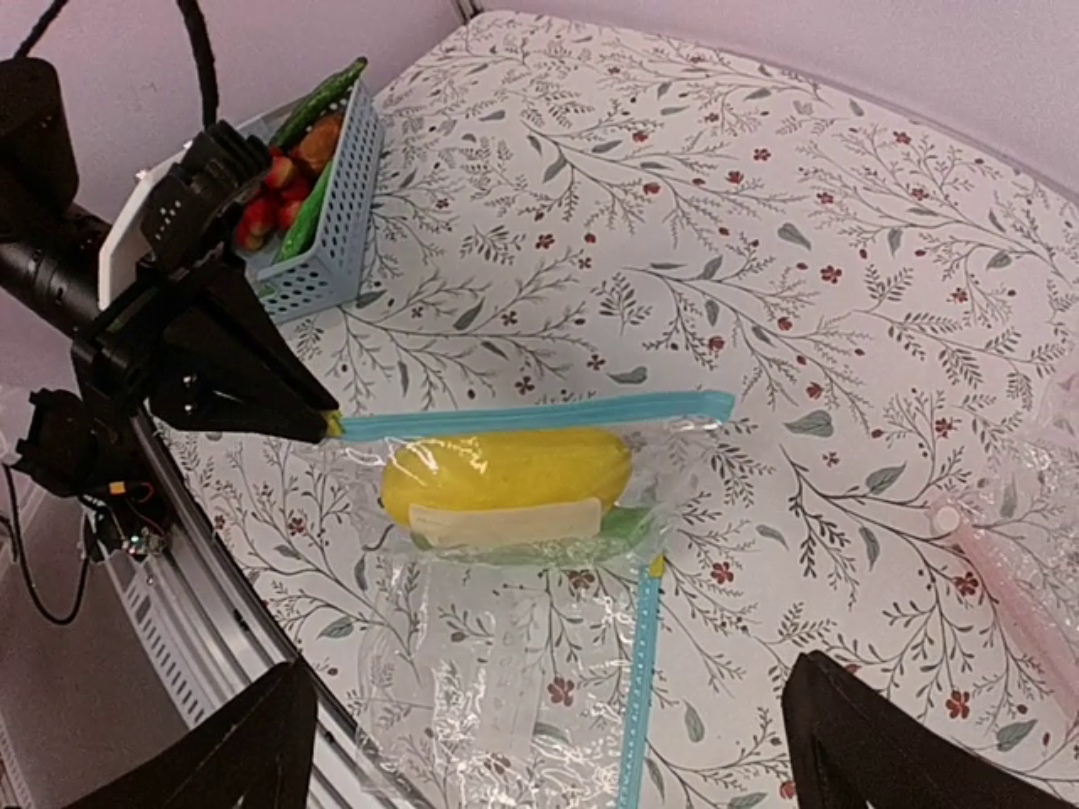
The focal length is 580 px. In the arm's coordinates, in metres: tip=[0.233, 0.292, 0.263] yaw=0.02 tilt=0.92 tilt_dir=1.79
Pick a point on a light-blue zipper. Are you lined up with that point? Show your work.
Light-blue zipper: pixel (590, 413)
Going straight down, the gripper lands at: (660, 669)
Error right in the image ≈ -0.008 m
Error up in the image ≈ 0.103 m
Image right, in the arm's axes = (cos(yaw), sin(yaw)) = (cos(0.02), sin(0.02)) = (1.000, 0.020)
Image up, in the arm's axes = (-sin(yaw), cos(yaw)) = (-0.020, 1.000)
Move = error right × image right + error up × image up = -0.008 × (1.000, 0.020) + 0.103 × (-0.020, 1.000) = (-0.010, 0.103) m
New position = tip + move = (0.233, 0.292) + (-0.010, 0.103) = (0.223, 0.395) m
Distance to move = √((-0.010)² + 0.103²) = 0.103 m
Lined up (within 0.02 m)? 0.103 ≥ 0.02, so no
